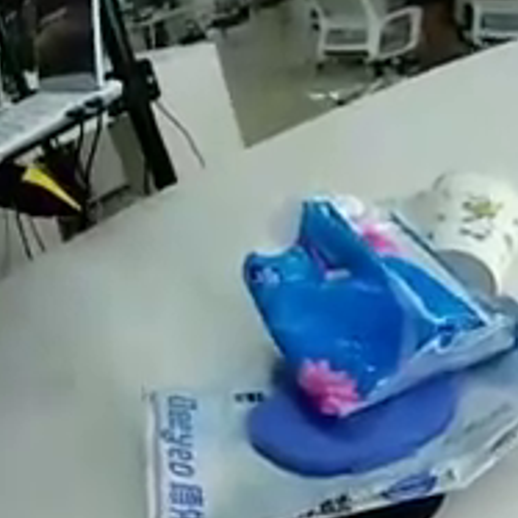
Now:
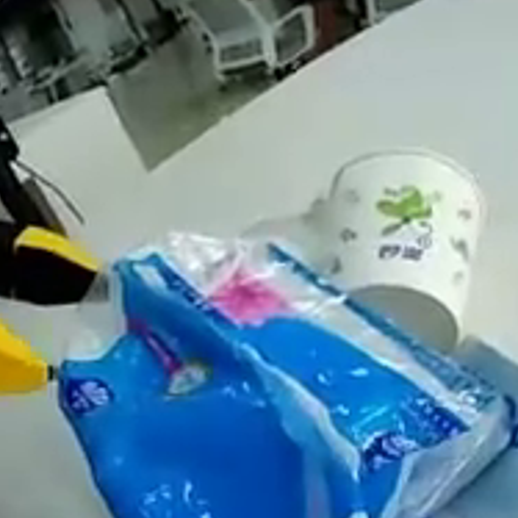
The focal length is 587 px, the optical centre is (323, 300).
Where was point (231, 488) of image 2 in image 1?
[358, 334]
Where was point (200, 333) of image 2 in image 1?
[353, 251]
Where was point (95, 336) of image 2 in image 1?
[272, 242]
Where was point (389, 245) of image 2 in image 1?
[465, 228]
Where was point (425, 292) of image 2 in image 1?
[481, 260]
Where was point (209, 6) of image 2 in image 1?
out of view
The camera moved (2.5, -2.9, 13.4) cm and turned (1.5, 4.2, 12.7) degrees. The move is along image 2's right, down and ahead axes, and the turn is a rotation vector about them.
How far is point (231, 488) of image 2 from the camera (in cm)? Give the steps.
Match in image 1: (358, 334)
Lens distortion: too large to triangulate
Depth ≈ 15.1 cm
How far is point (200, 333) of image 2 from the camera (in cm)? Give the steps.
Match in image 1: (353, 251)
Lens distortion: small
With the camera's turn undone = (353, 251) rotated by (-1.5, -4.2, -12.7) degrees = (300, 266)
Disparity in x = 300 − 200 = 100 px
Pixels from centre = 300 − 323 = -23 px
Depth = (focal length × move right − pixels from centre × move ahead) ÷ disparity = (587 × 2.5 − (-23) × 13.4) ÷ 100 = (1467.5 − (-308.2)) ÷ 100 = 1775.7 ÷ 100 = 17.8 cm
